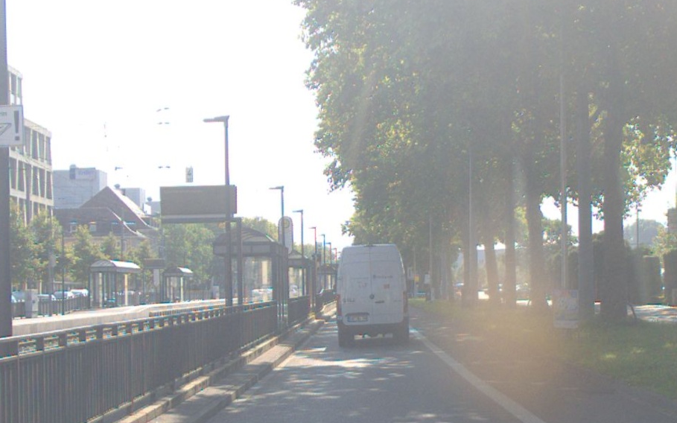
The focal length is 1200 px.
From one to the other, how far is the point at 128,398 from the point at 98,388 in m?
1.43

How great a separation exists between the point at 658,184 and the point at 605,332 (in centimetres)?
3328

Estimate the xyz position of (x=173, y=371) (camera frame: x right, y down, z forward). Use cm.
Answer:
(-213, 198, 1557)

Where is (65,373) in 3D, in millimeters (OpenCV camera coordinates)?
(-2277, 1286, 10033)

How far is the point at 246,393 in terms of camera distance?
60.1ft

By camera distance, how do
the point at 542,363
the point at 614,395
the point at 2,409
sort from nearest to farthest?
the point at 2,409
the point at 614,395
the point at 542,363

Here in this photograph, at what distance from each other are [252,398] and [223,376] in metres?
2.25

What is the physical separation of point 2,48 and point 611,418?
324 inches

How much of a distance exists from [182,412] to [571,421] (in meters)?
4.57

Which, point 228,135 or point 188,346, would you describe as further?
point 228,135

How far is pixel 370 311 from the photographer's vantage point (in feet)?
104

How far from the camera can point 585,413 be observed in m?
14.4

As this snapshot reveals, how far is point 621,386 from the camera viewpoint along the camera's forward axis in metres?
17.6

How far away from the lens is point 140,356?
13366 millimetres

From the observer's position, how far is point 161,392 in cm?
1524

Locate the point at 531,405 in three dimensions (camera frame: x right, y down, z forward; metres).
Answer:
(2.52, 2.42, 15.56)

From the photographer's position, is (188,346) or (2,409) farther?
(188,346)

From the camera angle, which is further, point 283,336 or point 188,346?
point 283,336

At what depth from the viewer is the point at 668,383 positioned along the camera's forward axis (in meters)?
16.7

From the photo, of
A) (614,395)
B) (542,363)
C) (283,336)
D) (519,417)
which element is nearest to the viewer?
(519,417)

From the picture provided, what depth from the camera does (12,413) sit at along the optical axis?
848cm

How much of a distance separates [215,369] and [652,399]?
7523mm

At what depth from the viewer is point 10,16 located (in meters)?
9.33
